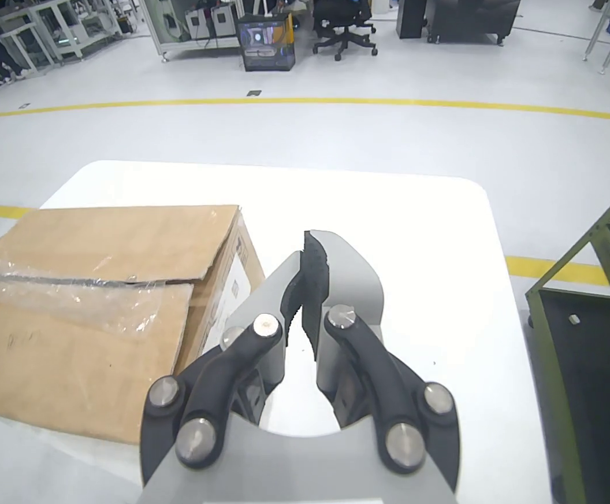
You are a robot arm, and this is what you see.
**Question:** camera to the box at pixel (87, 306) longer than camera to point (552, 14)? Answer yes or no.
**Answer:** No.

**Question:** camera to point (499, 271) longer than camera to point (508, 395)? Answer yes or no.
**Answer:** Yes.

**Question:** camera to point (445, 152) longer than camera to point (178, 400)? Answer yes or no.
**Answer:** Yes.

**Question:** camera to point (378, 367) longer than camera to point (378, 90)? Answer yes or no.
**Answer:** No.

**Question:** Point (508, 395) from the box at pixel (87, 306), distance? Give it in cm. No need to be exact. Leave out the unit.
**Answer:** 48

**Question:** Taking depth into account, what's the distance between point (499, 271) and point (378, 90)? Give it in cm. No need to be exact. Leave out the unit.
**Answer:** 227

